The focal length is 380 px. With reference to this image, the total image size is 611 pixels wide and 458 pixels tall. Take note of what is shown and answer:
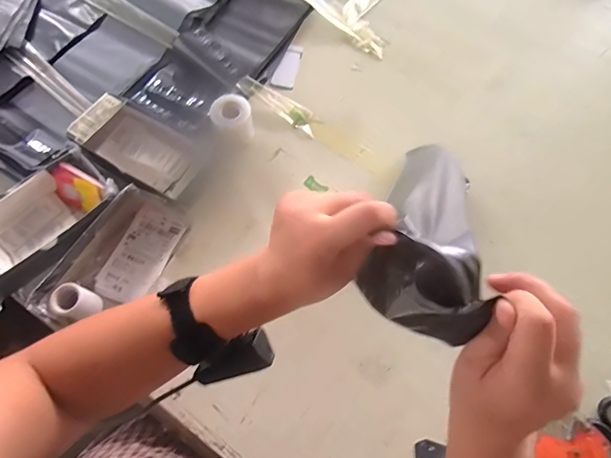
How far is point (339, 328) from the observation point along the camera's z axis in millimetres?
548

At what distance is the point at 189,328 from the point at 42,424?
12.6 cm

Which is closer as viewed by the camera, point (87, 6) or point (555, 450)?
point (555, 450)

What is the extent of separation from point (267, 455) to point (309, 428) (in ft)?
0.202

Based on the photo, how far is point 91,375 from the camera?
29.8cm

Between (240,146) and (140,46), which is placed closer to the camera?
(240,146)

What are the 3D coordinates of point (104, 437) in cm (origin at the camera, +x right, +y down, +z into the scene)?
(-27.8, 28.7, 52.4)

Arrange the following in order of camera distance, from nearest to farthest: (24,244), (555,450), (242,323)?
1. (242,323)
2. (555,450)
3. (24,244)

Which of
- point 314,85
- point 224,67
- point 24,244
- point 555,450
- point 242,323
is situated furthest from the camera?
point 314,85

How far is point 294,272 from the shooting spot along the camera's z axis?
0.872 ft

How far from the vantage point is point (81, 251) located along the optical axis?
529 mm

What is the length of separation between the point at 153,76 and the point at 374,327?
580 millimetres

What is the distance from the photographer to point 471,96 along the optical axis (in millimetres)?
697

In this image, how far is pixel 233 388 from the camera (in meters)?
0.515

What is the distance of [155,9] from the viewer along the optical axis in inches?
29.27

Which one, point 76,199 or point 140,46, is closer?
point 76,199

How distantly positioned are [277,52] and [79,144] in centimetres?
39.5

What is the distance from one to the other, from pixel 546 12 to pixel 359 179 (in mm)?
593

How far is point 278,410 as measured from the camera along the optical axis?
0.506 m

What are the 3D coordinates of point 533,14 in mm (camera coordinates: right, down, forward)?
(480, -453, 805)

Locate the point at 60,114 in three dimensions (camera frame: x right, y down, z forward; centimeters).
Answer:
(-44.1, -20.6, 66.0)

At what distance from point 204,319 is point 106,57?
24.75 inches

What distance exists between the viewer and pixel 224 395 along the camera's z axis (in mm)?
512
